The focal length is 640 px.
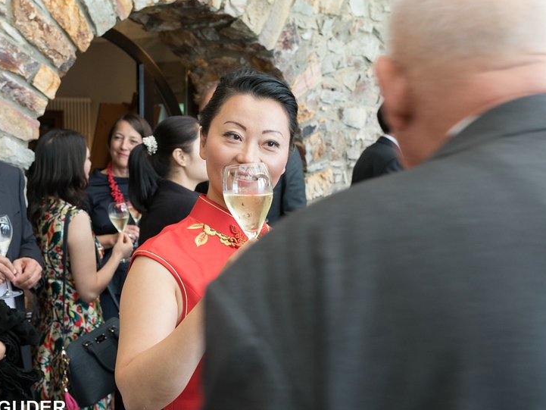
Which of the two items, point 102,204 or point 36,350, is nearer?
point 36,350

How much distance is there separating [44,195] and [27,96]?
1.69 ft

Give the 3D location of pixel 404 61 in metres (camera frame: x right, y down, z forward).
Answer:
(0.14, -0.15, 0.68)

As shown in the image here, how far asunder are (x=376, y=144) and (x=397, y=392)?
269 cm

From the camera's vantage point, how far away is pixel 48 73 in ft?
10.4

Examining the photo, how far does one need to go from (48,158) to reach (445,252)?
2705 mm

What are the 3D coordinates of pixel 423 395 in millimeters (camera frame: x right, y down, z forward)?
(126, 160, 543)

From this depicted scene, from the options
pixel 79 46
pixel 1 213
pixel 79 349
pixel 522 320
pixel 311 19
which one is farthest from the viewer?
pixel 311 19

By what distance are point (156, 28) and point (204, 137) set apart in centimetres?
294

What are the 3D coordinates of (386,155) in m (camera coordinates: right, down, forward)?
(0.54, -0.24, 3.07)

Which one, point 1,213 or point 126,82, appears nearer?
point 1,213

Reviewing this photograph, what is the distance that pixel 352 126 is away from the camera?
522cm

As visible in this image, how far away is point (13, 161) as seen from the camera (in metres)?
3.00

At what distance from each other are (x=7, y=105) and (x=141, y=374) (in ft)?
7.38

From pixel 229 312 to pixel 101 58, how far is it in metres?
7.38

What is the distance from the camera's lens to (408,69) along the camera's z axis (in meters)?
0.67

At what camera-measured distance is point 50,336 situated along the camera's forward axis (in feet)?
8.92

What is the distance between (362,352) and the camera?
55cm

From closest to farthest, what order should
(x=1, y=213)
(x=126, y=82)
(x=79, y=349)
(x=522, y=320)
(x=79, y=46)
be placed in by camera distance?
(x=522, y=320)
(x=79, y=349)
(x=1, y=213)
(x=79, y=46)
(x=126, y=82)

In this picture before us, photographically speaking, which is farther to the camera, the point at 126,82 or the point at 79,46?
the point at 126,82

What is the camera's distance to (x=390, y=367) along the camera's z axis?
55 centimetres

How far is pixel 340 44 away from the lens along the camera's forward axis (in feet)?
16.6

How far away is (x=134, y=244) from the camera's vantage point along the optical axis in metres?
3.58
